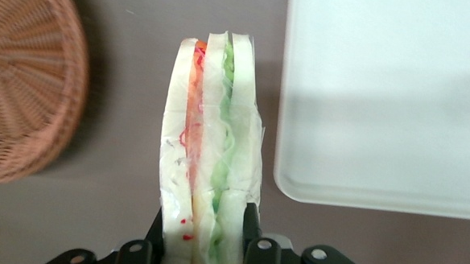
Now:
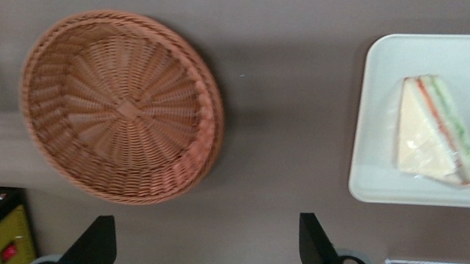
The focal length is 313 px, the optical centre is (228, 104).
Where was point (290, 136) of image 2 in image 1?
hidden
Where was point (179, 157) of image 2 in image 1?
[50, 123]
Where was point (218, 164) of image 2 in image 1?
[103, 138]
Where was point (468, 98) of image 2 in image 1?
[437, 54]
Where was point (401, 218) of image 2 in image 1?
[349, 230]
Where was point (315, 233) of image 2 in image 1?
on the gripper
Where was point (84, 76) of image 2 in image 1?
out of view
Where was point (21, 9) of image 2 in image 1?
out of view
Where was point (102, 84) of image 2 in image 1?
out of view
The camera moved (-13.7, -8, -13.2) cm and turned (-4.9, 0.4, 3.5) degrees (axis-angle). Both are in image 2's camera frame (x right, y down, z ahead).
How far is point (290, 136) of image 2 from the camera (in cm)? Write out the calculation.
Match in image 1: hidden, so can't triangulate
Depth by eye ≈ 48.5 cm
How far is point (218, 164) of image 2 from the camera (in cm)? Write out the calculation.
Match in image 1: (103, 138)
Lens distortion: small
With the camera's turn undone = (103, 138) rotated by (4.9, -0.4, -3.5) degrees = (103, 119)
Shift in x = 103 − 218 = -115 px
Pixels from centre = 103 − 228 = -125 px
Depth = (focal length × move right − pixels from centre × move ahead) ÷ shift = (313 × (-13.7) − (-125) × (-13.2)) ÷ (-115) = (-4288.1 − 1650) ÷ (-115) = -5938.1 ÷ (-115) = 51.6 cm
